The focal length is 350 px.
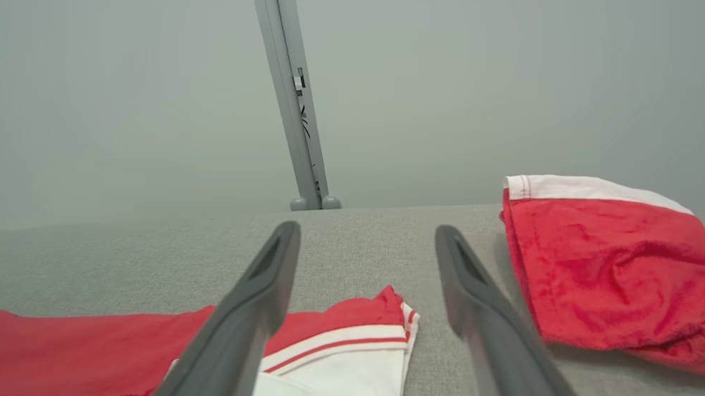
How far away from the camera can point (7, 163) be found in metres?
0.855

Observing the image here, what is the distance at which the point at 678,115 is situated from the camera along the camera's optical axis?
0.551m

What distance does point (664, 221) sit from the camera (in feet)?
0.782

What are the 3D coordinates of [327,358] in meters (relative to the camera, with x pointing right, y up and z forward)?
(-0.016, -0.100, 0.213)

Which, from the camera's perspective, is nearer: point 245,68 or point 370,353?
point 370,353

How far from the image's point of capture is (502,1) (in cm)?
53.1

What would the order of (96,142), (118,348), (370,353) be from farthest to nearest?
(96,142), (118,348), (370,353)

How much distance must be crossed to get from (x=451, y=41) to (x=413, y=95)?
104mm

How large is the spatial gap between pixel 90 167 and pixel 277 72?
1.707 ft

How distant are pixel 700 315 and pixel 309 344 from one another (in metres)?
0.230

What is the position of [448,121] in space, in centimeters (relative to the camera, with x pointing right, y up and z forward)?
(17.2, 14.0, 63.0)

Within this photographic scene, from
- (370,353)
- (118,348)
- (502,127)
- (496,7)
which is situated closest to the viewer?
(370,353)

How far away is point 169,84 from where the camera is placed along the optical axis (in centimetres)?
68.7

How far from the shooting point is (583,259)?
22.9 cm

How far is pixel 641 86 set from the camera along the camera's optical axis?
0.544 meters

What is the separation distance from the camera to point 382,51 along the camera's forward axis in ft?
1.953

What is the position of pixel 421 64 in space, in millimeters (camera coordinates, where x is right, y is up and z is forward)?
(116, 226, 594)

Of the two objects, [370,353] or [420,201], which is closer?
[370,353]

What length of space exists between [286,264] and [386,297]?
17.6 centimetres

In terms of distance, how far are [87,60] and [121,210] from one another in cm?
34.4

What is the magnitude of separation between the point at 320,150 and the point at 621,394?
0.602 meters

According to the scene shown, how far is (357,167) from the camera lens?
70.6 centimetres

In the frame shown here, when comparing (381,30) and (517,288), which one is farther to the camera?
(381,30)
